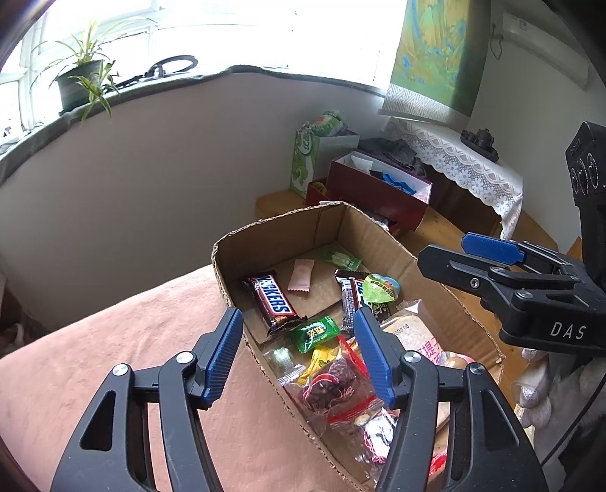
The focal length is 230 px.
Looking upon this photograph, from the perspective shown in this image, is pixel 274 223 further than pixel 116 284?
No

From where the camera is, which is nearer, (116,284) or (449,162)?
(116,284)

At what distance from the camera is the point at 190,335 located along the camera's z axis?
199 millimetres

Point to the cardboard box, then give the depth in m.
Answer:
(273, 242), 0.247 m

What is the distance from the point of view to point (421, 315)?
0.183 m

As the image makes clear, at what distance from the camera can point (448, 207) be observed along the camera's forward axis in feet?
3.650

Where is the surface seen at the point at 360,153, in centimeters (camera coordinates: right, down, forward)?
(22.0, -35.0, 75.1)

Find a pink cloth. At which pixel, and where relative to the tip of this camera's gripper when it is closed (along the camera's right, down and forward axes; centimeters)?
[113,341], offset (-19.2, 5.8, 4.2)

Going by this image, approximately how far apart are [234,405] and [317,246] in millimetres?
204

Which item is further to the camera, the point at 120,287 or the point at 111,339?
the point at 120,287

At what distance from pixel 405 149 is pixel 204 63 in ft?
3.789

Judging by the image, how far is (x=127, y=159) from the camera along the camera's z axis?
0.427 meters

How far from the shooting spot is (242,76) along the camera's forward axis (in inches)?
18.68

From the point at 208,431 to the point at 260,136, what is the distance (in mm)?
710

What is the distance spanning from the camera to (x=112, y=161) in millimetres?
402

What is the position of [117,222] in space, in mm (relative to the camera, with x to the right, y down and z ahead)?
(-505, -82, 503)

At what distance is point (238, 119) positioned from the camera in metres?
0.561

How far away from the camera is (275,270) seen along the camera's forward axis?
26.3 cm

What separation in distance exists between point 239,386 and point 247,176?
0.662 meters
